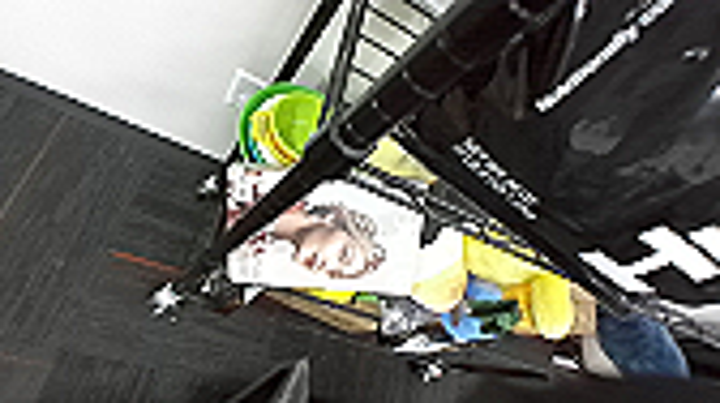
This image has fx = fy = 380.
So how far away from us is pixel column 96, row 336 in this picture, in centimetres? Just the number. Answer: 92.1
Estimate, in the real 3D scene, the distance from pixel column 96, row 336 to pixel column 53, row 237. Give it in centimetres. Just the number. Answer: 26.2
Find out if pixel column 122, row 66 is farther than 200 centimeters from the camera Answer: no
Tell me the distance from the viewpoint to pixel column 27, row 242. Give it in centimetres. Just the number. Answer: 90.2
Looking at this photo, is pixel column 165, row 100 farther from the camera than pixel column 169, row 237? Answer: no
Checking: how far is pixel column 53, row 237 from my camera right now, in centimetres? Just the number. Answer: 93.0
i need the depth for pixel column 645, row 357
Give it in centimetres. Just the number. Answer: 69.8
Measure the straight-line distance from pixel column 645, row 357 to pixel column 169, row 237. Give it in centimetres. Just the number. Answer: 112.7
